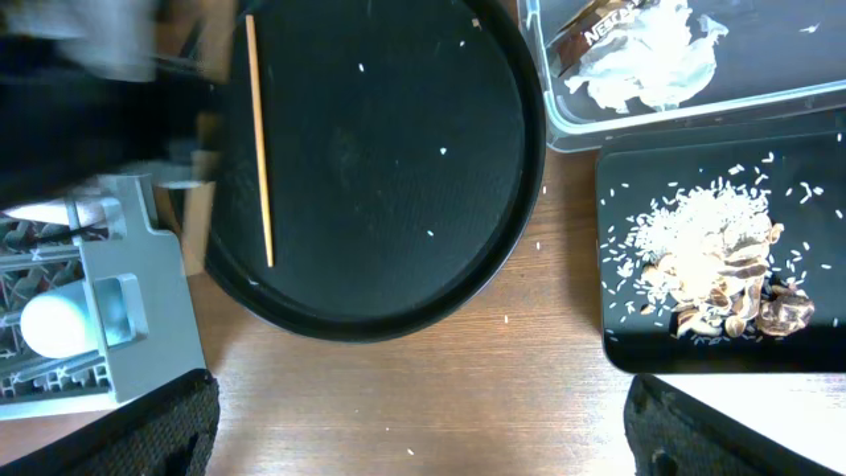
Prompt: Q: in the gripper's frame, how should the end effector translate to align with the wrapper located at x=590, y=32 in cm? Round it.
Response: Jog 13 centimeters to the right and 8 centimeters up.

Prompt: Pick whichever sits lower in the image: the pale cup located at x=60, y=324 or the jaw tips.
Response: In the image, the jaw tips appear lower than the pale cup located at x=60, y=324.

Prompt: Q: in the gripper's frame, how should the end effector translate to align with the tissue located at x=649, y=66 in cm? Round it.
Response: Jog 17 centimeters to the right and 5 centimeters up.

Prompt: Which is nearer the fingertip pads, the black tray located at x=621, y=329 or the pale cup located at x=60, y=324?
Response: The black tray sits closer.

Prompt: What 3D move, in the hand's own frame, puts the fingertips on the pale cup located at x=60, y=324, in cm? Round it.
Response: In the end effector's own frame, reaching the pale cup located at x=60, y=324 takes a move of 31 centimeters to the left, 15 centimeters down and 22 centimeters forward.

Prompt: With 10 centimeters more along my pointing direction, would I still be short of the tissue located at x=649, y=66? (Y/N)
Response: Y

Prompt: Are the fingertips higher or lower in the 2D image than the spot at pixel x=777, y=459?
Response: The fingertips are higher in the 2D image.

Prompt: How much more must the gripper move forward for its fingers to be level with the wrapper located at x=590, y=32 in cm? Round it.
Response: About 29 centimeters along the axis.

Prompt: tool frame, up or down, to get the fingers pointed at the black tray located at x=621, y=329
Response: To aim directly at the black tray located at x=621, y=329, the end effector must shift, in its own frame, down.

